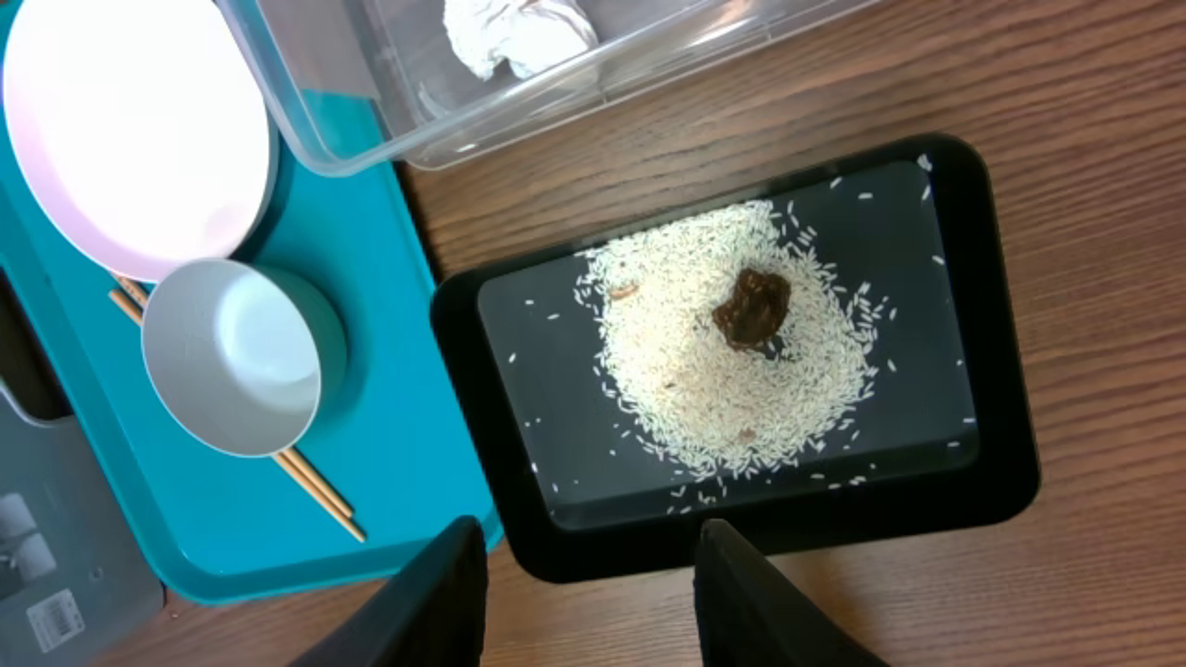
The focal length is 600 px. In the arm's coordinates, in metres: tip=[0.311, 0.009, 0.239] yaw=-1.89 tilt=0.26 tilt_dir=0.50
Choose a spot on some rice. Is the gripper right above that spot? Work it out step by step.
Rice: at (775, 399)
Where the gripper would land: (676, 286)
Error right in the image ≈ 0.056 m
Error up in the image ≈ -0.061 m
Image right, in the arm's axes = (cos(yaw), sin(yaw)) = (cos(-1.89), sin(-1.89)) = (-0.314, -0.949)
Image up, in the arm's axes = (-sin(yaw), cos(yaw)) = (0.949, -0.314)
Move = error right * image right + error up * image up = 0.056 * (-0.314, -0.949) + (-0.061) * (0.949, -0.314) = (-0.075, -0.034) m
Goal = tip + move = (0.311, 0.009) + (-0.075, -0.034) = (0.236, -0.025) m
Distance to move = sqrt((-0.075)^2 + (-0.034)^2) = 0.082 m
Lined up (within 0.02 m)? 0.082 >= 0.02, so no
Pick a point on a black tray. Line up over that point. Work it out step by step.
Black tray: at (586, 501)
Where the gripper would land: (676, 286)
Error right in the image ≈ -0.051 m
Error up in the image ≈ -0.137 m
Image right, in the arm's axes = (cos(yaw), sin(yaw)) = (cos(-1.89), sin(-1.89)) = (-0.314, -0.949)
Image up, in the arm's axes = (-sin(yaw), cos(yaw)) = (0.949, -0.314)
Move = error right * image right + error up * image up = -0.051 * (-0.314, -0.949) + (-0.137) * (0.949, -0.314) = (-0.114, 0.091) m
Goal = tip + move = (0.311, 0.009) + (-0.114, 0.091) = (0.197, 0.100) m
Distance to move = sqrt((-0.114)^2 + 0.091^2) = 0.146 m
Lined up already (within 0.02 m)? 0.146 >= 0.02, so no
